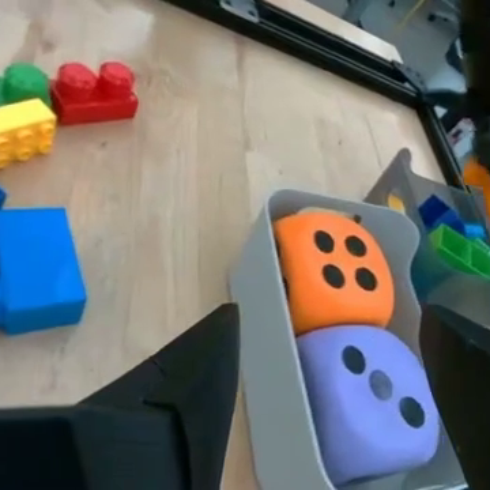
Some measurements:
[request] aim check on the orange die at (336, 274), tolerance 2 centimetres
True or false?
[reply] false
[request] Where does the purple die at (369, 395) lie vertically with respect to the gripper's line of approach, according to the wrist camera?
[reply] 10.1 centimetres down
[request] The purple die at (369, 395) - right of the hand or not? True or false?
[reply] true
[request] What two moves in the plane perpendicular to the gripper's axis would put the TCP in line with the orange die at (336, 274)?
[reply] 1.6 centimetres right; 5.6 centimetres down
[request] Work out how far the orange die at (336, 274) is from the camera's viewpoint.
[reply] 27.3 centimetres
